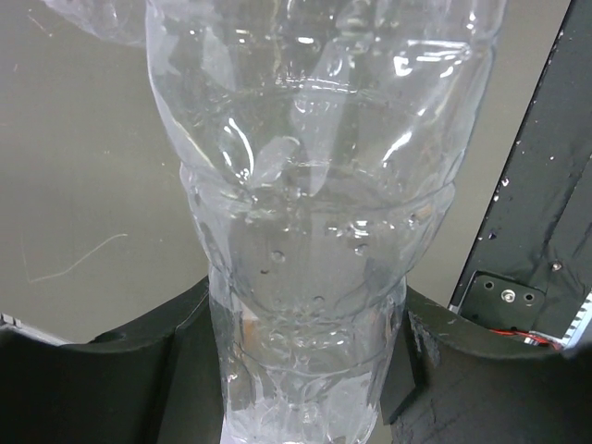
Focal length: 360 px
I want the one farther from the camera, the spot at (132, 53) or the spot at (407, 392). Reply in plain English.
The spot at (132, 53) is more distant.

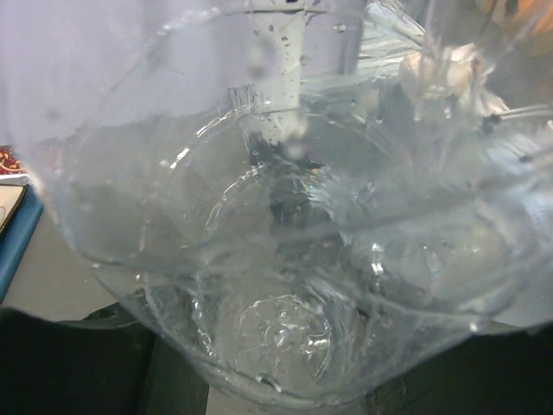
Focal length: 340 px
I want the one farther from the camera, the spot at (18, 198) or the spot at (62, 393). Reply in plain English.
The spot at (18, 198) is more distant.

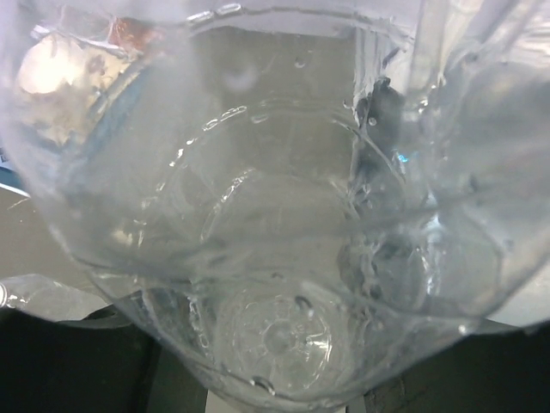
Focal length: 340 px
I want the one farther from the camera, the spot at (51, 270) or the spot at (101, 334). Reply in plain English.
The spot at (51, 270) is more distant.

